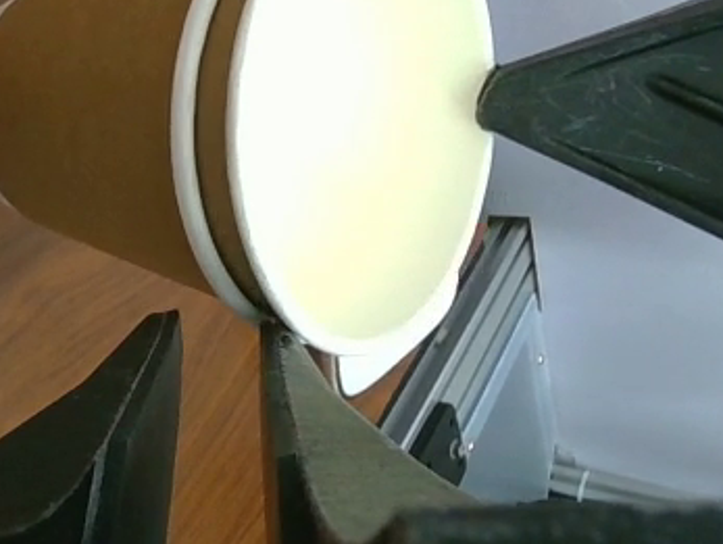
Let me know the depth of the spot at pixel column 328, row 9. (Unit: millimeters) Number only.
154
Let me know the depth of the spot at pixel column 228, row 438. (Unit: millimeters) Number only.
379
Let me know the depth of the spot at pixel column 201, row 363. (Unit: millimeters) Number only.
355
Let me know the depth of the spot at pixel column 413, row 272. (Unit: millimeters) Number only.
175
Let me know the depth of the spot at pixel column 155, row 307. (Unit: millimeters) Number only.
324
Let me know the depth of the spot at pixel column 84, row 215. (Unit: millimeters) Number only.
157
